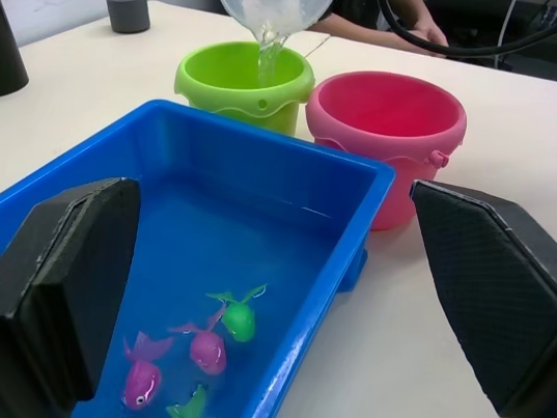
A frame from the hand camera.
1. How far away from the viewer does point (309, 115) sit?
0.31 metres
2. In this picture, how far from the camera is the toy fish at pixel (206, 346)?
0.22 metres
3. How far is point (10, 210) from the toy fish at pixel (206, 346)?
0.14 metres
4. Distance of point (356, 139) from the lens?
0.28 metres
